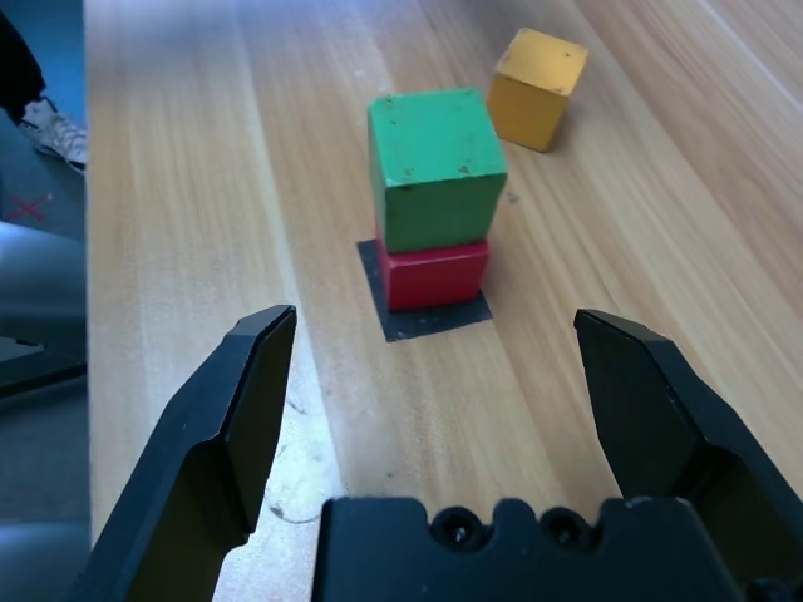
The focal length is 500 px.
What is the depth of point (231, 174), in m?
0.256
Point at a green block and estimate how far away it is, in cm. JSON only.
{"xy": [436, 157], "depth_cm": 16.4}
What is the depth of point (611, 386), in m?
0.113
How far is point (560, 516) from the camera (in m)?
0.061
